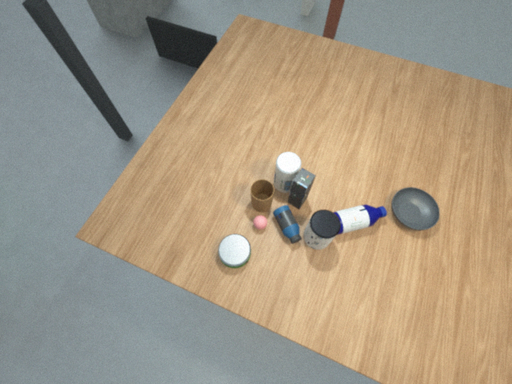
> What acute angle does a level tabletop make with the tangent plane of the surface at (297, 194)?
90°
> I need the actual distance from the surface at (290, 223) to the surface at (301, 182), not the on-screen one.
12 cm
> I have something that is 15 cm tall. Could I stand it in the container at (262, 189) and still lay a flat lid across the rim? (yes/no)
no
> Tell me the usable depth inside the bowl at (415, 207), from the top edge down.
3 cm
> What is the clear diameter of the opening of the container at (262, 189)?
6 cm
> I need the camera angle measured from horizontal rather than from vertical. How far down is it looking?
64°
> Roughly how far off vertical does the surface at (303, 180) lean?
89°
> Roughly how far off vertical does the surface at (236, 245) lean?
90°
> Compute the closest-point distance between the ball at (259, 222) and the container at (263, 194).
2 cm
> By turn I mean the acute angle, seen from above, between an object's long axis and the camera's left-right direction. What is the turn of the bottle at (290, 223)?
66°
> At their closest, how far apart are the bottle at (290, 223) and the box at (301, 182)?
2 cm
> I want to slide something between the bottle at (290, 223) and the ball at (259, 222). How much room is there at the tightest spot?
2 cm
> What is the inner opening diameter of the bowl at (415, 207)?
12 cm
